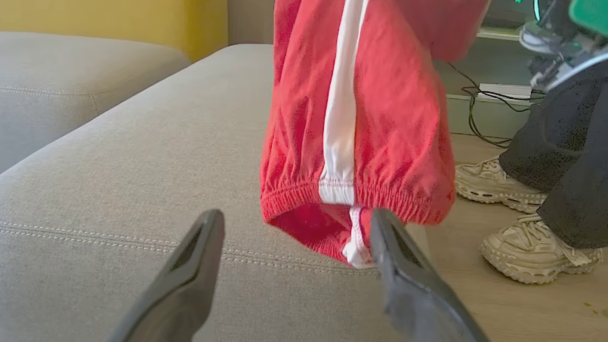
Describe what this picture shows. A red garment with a white stripe hangs above a grey upholstered surface in front of two gripper fingers, while someone in dark trousers and light sneakers stands to the right.
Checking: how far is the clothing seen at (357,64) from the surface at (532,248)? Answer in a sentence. The real-world distance between the clothing seen at (357,64) and the surface at (532,248) is approximately 81.1 centimetres.
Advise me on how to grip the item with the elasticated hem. Pinch the fabric gently but firmly near the hem, taking care not to snag or overstretch it.
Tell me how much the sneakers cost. Can't tell from the photo.
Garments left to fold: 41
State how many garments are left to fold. There are 41 garments left to fold.
